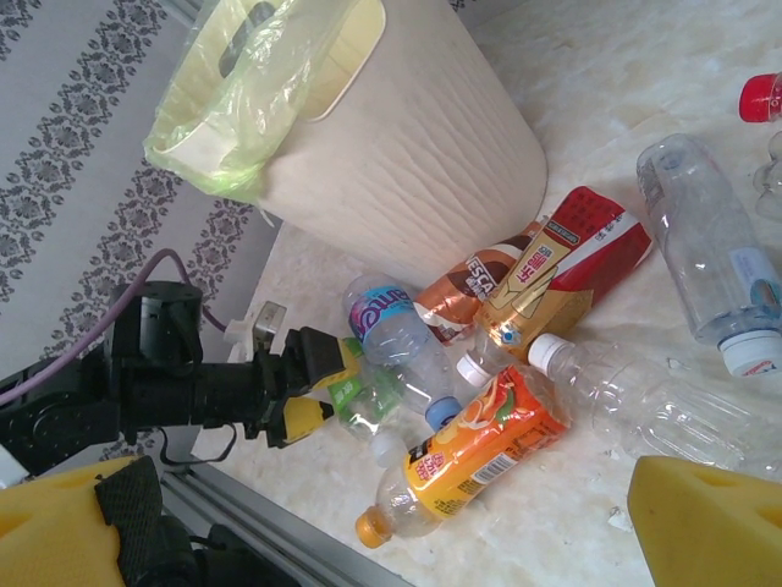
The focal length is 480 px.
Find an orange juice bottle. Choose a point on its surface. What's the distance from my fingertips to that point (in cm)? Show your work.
Where the fingertips would meet: at (394, 480), depth ≈ 9.3 cm
Orange juice bottle: at (517, 416), depth ≈ 34.1 cm
Ahead = object depth - fingertip depth = 34.1 - 9.3 = 24.8 cm
Right of the fingertips ≈ 8.9 cm
Down from the fingertips ≈ 4.8 cm
Straight-line distance = sqrt(ahead^2 + right^2 + down^2) = sqrt(24.8^2 + 8.9^2 + 4.8^2) = 26.8 cm
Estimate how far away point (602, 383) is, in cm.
34.2
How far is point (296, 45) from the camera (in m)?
0.282
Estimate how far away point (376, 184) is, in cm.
37.4
